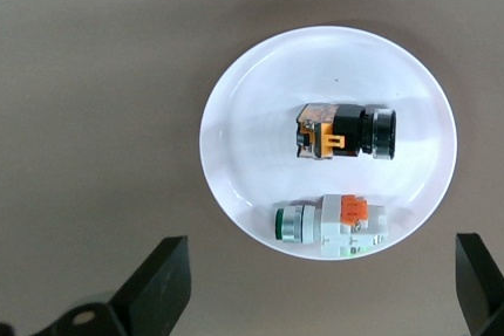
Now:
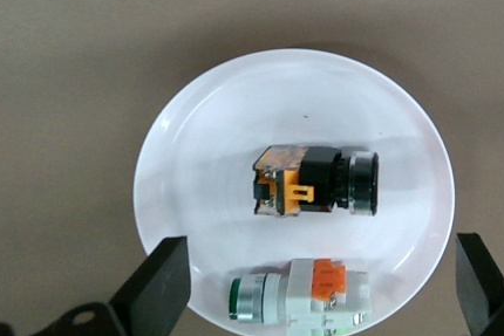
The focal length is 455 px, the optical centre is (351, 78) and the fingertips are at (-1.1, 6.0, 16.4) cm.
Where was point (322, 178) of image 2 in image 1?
[351, 130]
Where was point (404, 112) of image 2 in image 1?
[417, 78]
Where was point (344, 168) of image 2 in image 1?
[368, 121]
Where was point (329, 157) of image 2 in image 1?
[357, 113]
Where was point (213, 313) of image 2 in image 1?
[262, 235]
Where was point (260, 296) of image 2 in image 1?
[300, 222]
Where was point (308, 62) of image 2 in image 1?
[338, 36]
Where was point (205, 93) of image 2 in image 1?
[254, 61]
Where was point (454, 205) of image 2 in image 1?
[456, 153]
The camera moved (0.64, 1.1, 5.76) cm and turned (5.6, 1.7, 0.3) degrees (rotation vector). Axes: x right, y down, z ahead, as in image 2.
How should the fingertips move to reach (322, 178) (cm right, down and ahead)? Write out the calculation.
Match in image 1: (351, 130)
Lens distortion: small
Without the rotation = (351, 130) rotated by (-5.6, -1.7, -0.3) degrees = (338, 176)
Shift in x = 338 − 322 = 16 px
Pixels from centre = 338 − 351 = -13 px
Depth = (focal length × move right − pixels from centre × move ahead) ÷ shift = (455 × 0.64 − (-13) × 5.76) ÷ 16 = (291.2 − (-74.88)) ÷ 16 = 366.08 ÷ 16 = 22.9 cm
Right of the camera = (x − centre x) × depth ÷ focal length = (322 − 351) × 22.9 ÷ 455 = -1.5 cm
Down from the camera = (y − centre y) × depth ÷ focal length = (178 − 78) × 22.9 ÷ 455 = 5.0 cm
From the fingertips = (right, down, depth) − fingertips = (-1.5, 5.0, 22.9) − (-1.1, 6.0, 16.4) = (-0.4, -1.0, 6.5) cm
Between the fingers? no
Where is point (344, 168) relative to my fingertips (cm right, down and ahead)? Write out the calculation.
Match in image 1: (368, 121)
Lens distortion: small
Without the rotation = (368, 121) rotated by (-5.6, -1.7, -0.3) degrees = (355, 166)
Shift in x = 355 − 344 = 11 px
Pixels from centre = 355 − 351 = 4 px
Depth = (focal length × move right − pixels from centre × move ahead) ÷ shift = (455 × 0.64 − 4 × 5.76) ÷ 11 = (291.2 − 23.04) ÷ 11 = 268.16 ÷ 11 = 24.4 cm
Right of the camera = (x − centre x) × depth ÷ focal length = (344 − 351) × 24.4 ÷ 455 = -0.4 cm
Down from the camera = (y − centre y) × depth ÷ focal length = (168 − 78) × 24.4 ÷ 455 = 4.8 cm
From the fingertips = (right, down, depth) − fingertips = (-0.4, 4.8, 24.4) − (-1.1, 6.0, 16.4) = (0.7, -1.2, 8.0) cm
Between the fingers? no
